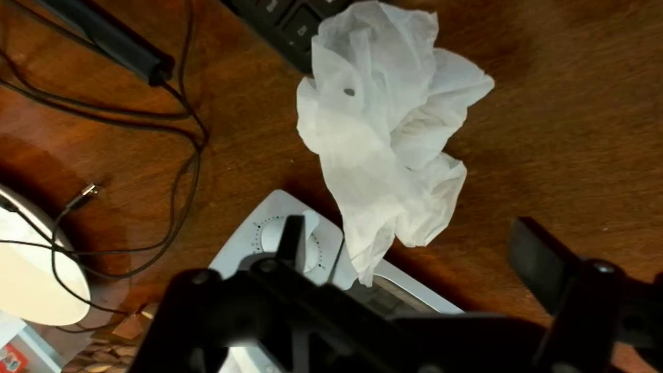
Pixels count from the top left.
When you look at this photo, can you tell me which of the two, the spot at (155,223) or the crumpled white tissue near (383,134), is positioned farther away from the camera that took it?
Of the spot at (155,223) and the crumpled white tissue near (383,134), the one farther from the camera is the spot at (155,223).
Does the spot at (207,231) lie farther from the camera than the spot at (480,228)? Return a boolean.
true
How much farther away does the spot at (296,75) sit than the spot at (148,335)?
The camera's distance to the spot at (296,75) is greater than its distance to the spot at (148,335) by 0.161 m.
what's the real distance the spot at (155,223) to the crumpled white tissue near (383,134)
The distance of the spot at (155,223) from the crumpled white tissue near (383,134) is about 0.250 m.
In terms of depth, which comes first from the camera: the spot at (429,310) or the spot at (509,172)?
Checking the spot at (429,310) against the spot at (509,172), the one with less depth is the spot at (509,172).
